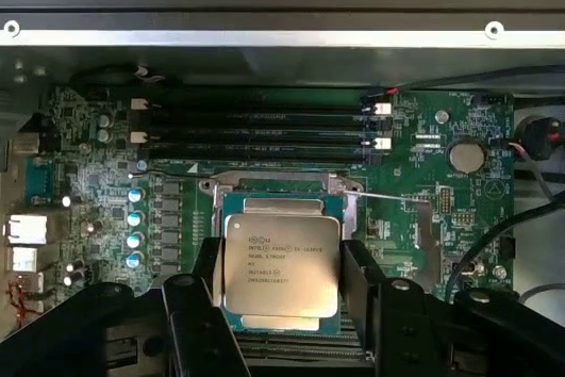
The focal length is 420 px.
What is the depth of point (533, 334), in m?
0.084
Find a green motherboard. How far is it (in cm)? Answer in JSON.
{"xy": [427, 146], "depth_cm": 26.1}
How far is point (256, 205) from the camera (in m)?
0.151
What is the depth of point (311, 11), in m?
0.117
